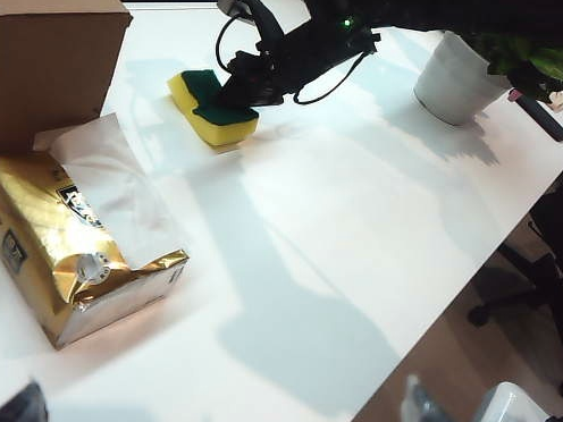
How far apart sideways are the gripper tips and the tissue pack, and in what direction? Answer in inches. Return JSON. Use signs: + is right.
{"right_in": -5.0}
To aim straight at the brown cardboard box at column 15, row 25, how far up or down in the end effector's frame should the gripper travel? Answer in inches. Return JSON. Use signs: + is down.
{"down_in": -0.7}
what's the side-to-side gap from the fingers to the brown cardboard box at column 15, row 25
Answer in inches. Return JSON. Positive means right.
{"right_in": -5.8}
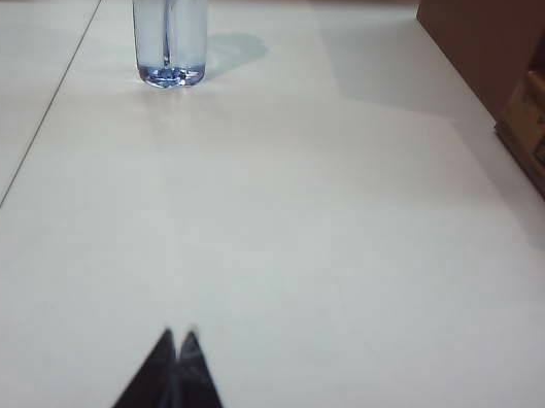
How far apart sideways are the gripper tips and the brown cardboard box at column 520, row 127, and in what direction? Answer in inches. Return JSON. Positive means right.
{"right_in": 8.8}
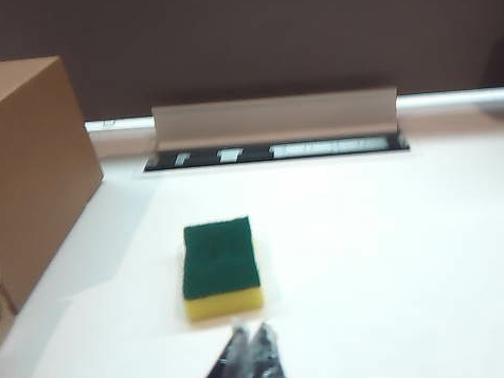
How far apart sideways are the gripper tips and the sponge, and in what direction? Answer in inches. Return JSON. Use signs: + is right.
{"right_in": -2.6}
